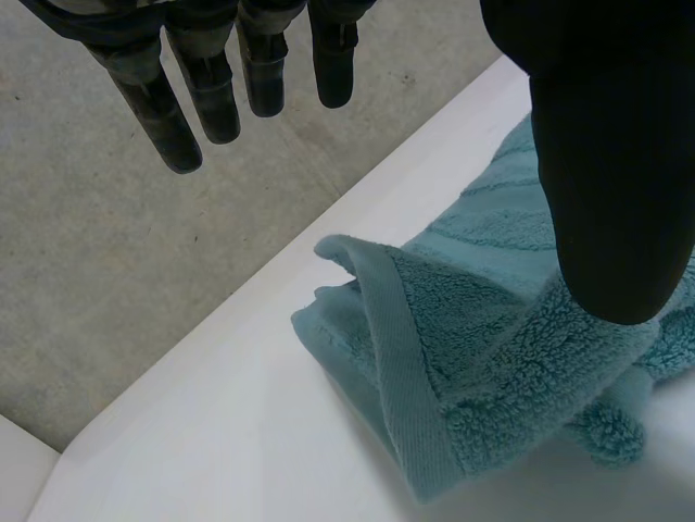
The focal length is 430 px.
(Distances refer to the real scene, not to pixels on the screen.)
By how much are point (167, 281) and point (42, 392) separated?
9.24 inches

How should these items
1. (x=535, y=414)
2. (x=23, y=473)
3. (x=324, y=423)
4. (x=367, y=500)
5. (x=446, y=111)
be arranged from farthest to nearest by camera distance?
(x=446, y=111) → (x=23, y=473) → (x=324, y=423) → (x=367, y=500) → (x=535, y=414)

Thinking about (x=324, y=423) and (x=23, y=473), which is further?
(x=23, y=473)

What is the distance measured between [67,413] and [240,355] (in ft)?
1.104

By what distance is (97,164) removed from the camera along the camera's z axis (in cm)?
57.5

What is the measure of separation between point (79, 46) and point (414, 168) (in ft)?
1.526

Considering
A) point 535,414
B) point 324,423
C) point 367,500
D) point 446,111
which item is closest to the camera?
point 535,414

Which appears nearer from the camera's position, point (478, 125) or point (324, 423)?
point (324, 423)

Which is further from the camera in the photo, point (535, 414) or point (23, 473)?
point (23, 473)

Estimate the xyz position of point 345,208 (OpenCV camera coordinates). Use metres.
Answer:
(-0.004, -0.085, 0.645)

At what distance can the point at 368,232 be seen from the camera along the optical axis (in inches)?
21.41

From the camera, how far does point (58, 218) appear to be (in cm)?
57.2

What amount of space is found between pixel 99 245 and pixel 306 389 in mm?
415

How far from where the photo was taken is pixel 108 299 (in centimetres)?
61.2

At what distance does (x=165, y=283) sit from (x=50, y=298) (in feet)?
0.495

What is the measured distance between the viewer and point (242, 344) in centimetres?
51.3

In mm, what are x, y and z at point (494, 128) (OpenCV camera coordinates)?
(187, -174, 544)

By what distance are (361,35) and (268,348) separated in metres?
0.495

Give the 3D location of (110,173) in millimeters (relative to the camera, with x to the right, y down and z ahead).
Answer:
(-327, -125, 581)

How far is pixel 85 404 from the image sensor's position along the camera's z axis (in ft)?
2.061

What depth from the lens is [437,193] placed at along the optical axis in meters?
0.511

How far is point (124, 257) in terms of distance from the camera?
60.8 centimetres

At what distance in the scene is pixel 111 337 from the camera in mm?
623
